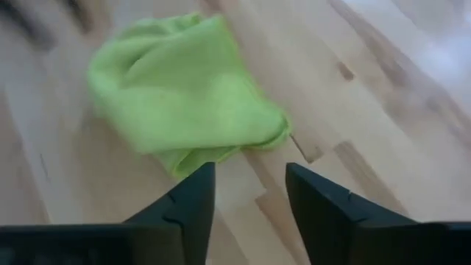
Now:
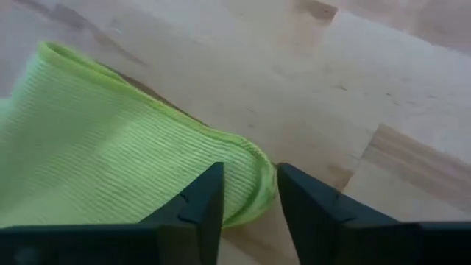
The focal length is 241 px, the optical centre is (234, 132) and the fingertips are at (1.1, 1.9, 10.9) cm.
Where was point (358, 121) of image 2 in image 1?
[339, 132]
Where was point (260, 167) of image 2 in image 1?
[285, 125]
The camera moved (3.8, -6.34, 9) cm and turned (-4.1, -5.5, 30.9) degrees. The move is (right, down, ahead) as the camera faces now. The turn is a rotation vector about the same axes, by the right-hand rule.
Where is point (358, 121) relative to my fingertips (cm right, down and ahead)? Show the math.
Match in image 1: (339, 132)
Lens distortion: small
Without the rotation = (339, 132) rotated by (4.1, 5.5, -30.9) degrees = (347, 52)
Disparity in y = 52 − 121 = -69 px
Pixels from centre = 52 − 132 = -80 px
Depth = (focal length × move down − pixels from centre × move ahead) ÷ disparity = (241 × (-6.34) − (-80) × 9) ÷ (-69) = (-1527.94 − (-720)) ÷ (-69) = -807.94 ÷ (-69) = 11.7 cm
Right of the camera = (x − centre x) × depth ÷ focal length = (358 − 234) × 11.7 ÷ 241 = 6.0 cm
Down from the camera = (y − centre y) × depth ÷ focal length = (121 − 132) × 11.7 ÷ 241 = -0.5 cm
Offset = (right, down, depth) − fingertips = (6.0, -0.5, 11.7) − (1.1, 1.9, 10.9) = (4.9, -2.4, 0.8) cm
Is that point where the fingertips would close? no
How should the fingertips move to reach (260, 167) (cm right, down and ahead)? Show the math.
Match in image 1: (285, 125)
Lens distortion: small
Without the rotation = (285, 125) rotated by (4.1, 5.5, -30.9) degrees = (293, 76)
Disparity in y = 76 − 167 = -91 px
Pixels from centre = 76 − 132 = -56 px
Depth = (focal length × move down − pixels from centre × move ahead) ÷ disparity = (241 × (-6.34) − (-56) × 9) ÷ (-91) = (-1527.94 − (-504)) ÷ (-91) = -1023.94 ÷ (-91) = 11.3 cm
Right of the camera = (x − centre x) × depth ÷ focal length = (260 − 234) × 11.3 ÷ 241 = 1.2 cm
Down from the camera = (y − centre y) × depth ÷ focal length = (167 − 132) × 11.3 ÷ 241 = 1.6 cm
Offset = (right, down, depth) − fingertips = (1.2, 1.6, 11.3) − (1.1, 1.9, 10.9) = (0.1, -0.3, 0.4) cm
Is that point where the fingertips would close? yes
